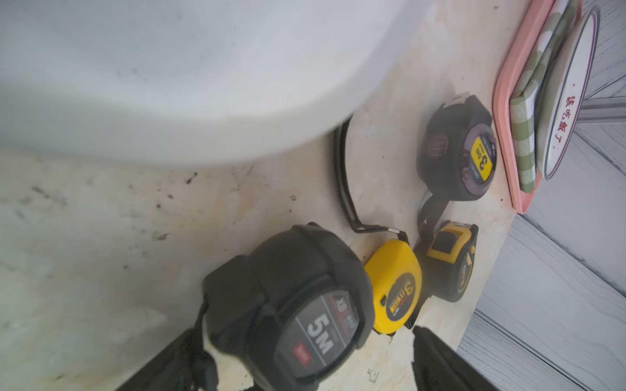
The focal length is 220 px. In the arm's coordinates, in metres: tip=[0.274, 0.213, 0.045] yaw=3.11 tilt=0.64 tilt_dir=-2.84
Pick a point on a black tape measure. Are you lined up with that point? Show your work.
Black tape measure: at (298, 305)
Spot straight below the gripper: (310, 333)
Offset right in the picture ~ -0.011 m
Offset up in the picture ~ 0.023 m
Picture right, in the arm's axes = (cos(yaw), sin(yaw)) = (cos(3.11), sin(3.11)) = (-1.000, 0.032)
Picture up, in the arm's axes = (-sin(yaw), cos(yaw)) = (-0.032, -1.000)
Move = offset right * picture right + offset up * picture up = -0.011 * (-1.000, 0.032) + 0.023 * (-0.032, -1.000) = (0.010, -0.023) m
Target = tip + move = (0.274, 0.213) + (0.010, -0.023) = (0.284, 0.190) m
Length of the move = sqrt(0.010**2 + (-0.023)**2) = 0.025 m
Lined up (within 0.02 m)? 0.025 >= 0.02, so no
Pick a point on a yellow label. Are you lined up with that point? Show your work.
Yellow label: at (482, 159)
Spot straight below the gripper: (310, 333)
Offset right in the picture ~ 0.150 m
Offset up in the picture ~ 0.065 m
Picture right, in the arm's axes = (cos(yaw), sin(yaw)) = (cos(3.11), sin(3.11)) = (-1.000, 0.032)
Picture up, in the arm's axes = (-sin(yaw), cos(yaw)) = (-0.032, -1.000)
Move = offset right * picture right + offset up * picture up = 0.150 * (-1.000, 0.032) + 0.065 * (-0.032, -1.000) = (-0.152, -0.060) m
Target = tip + move = (0.274, 0.213) + (-0.152, -0.060) = (0.122, 0.153) m
Length of the move = sqrt((-0.152)**2 + (-0.060)**2) = 0.163 m
Lined up (within 0.02 m)? 0.163 >= 0.02, so no
